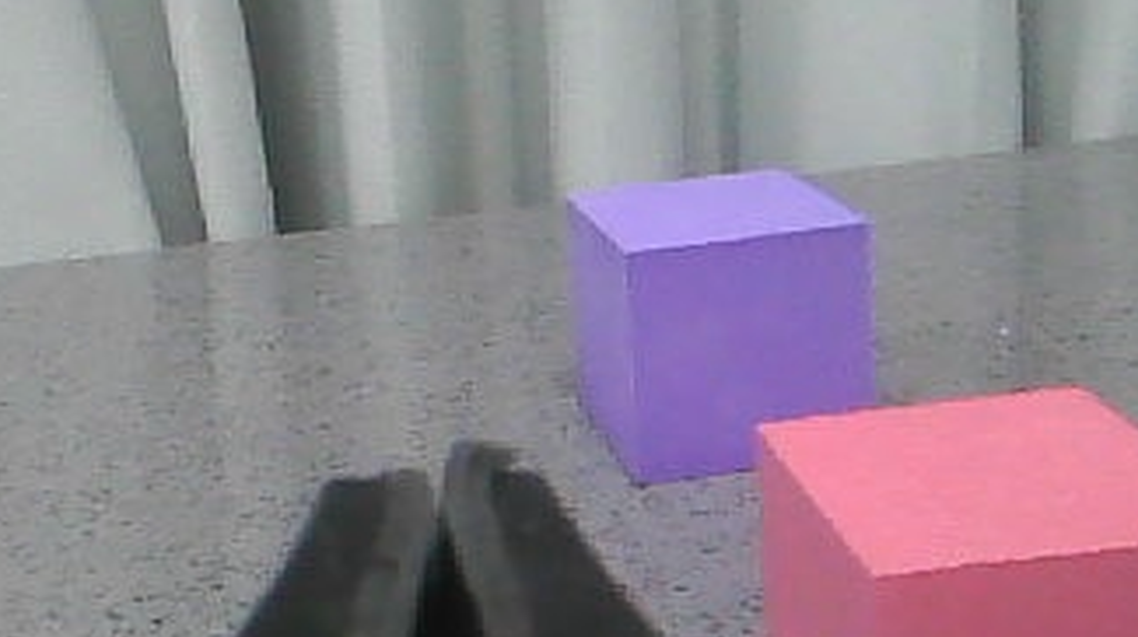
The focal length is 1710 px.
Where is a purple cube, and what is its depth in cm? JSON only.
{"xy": [719, 285], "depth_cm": 41.0}
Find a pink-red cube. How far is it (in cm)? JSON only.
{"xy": [1024, 614], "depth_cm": 24.7}
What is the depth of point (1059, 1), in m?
0.715
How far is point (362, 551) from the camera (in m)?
0.106
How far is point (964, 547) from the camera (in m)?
0.249
